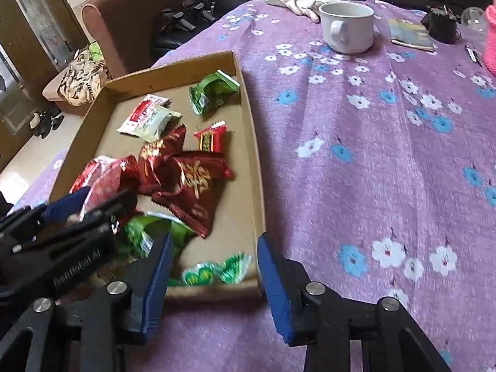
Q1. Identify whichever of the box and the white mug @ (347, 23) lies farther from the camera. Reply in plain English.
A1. Comparing how far the box and the white mug @ (347, 23) are from the camera, the farther is the white mug.

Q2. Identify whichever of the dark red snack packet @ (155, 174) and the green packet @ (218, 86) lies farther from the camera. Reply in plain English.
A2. Comparing how far the dark red snack packet @ (155, 174) and the green packet @ (218, 86) are from the camera, the farther is the green packet.

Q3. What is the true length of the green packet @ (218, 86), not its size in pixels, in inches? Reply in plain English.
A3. The span of the green packet @ (218, 86) along its longest direction is 2 inches.

